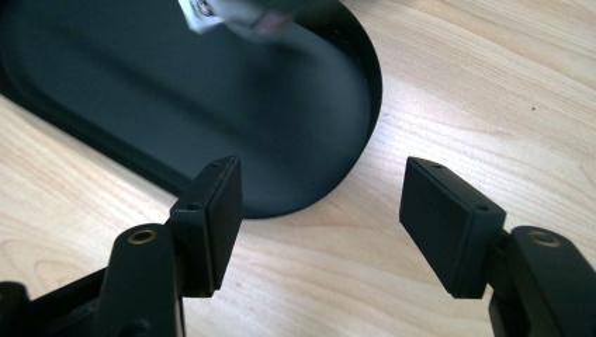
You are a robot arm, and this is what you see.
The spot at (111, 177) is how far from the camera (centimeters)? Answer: 21.2
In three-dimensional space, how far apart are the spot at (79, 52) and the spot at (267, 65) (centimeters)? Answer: 14.3
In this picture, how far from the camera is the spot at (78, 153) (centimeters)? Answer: 21.6
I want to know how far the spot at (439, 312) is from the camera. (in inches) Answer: 7.3
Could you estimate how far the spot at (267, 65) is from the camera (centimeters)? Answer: 21.4
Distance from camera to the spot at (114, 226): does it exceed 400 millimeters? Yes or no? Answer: no
